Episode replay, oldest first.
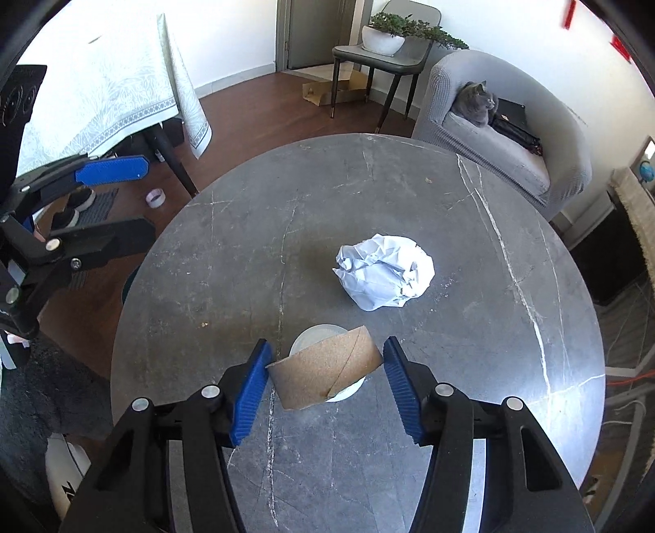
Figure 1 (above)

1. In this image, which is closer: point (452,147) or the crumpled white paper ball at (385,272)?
the crumpled white paper ball at (385,272)
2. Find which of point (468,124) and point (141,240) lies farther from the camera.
point (468,124)
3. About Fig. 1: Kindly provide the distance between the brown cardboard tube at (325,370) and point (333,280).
77 millimeters
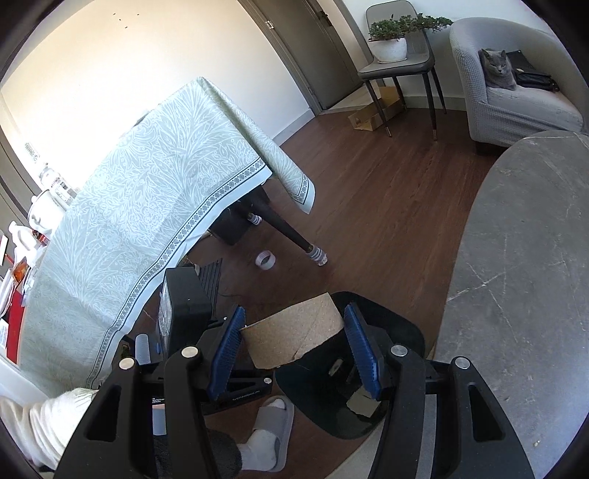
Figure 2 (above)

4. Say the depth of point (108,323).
384 millimeters
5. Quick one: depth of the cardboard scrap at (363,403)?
439 millimeters
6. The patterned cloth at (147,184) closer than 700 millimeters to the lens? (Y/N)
Y
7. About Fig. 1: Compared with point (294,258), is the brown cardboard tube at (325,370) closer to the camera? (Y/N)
Y
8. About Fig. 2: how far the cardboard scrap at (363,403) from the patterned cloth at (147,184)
685 millimeters
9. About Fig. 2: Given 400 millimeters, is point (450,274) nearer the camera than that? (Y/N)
N
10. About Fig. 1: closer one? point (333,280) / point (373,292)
point (373,292)
